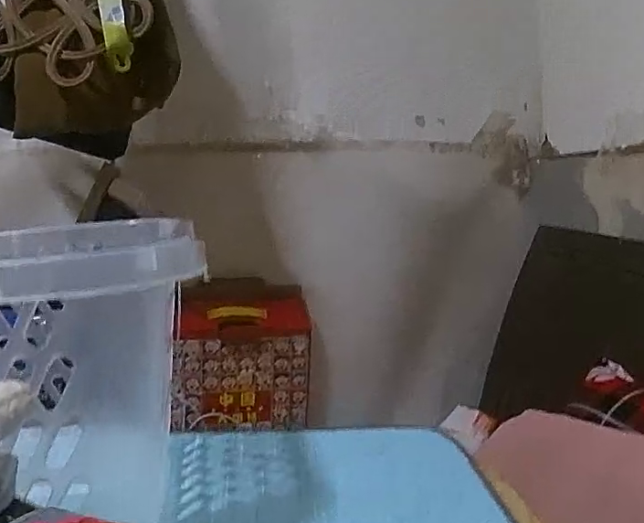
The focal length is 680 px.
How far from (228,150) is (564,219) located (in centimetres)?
64.7

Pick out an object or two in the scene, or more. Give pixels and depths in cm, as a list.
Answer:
- light blue table (364, 503): 31.2 cm
- red box (241, 357): 113.7 cm

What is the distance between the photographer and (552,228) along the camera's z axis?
50.40 inches

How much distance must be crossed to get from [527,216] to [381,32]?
0.455 m

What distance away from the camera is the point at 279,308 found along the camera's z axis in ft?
3.865

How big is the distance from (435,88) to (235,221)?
46.7cm

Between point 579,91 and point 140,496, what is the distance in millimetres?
1208

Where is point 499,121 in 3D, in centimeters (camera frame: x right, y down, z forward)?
(35.9, -28.6, 131.8)

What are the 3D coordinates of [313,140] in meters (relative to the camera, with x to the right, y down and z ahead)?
(-0.009, -0.215, 1.202)

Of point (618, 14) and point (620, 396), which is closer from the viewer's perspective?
point (620, 396)

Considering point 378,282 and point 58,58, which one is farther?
point 378,282

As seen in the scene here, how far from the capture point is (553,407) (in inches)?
42.94

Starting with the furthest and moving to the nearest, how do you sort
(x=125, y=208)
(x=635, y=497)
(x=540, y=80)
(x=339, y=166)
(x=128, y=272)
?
(x=540, y=80), (x=339, y=166), (x=125, y=208), (x=635, y=497), (x=128, y=272)

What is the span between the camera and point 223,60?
114.3cm

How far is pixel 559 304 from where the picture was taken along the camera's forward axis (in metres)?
1.182

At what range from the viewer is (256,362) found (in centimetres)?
114.5

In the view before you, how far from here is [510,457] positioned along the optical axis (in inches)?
33.67

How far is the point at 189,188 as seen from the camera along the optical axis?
113.7 centimetres
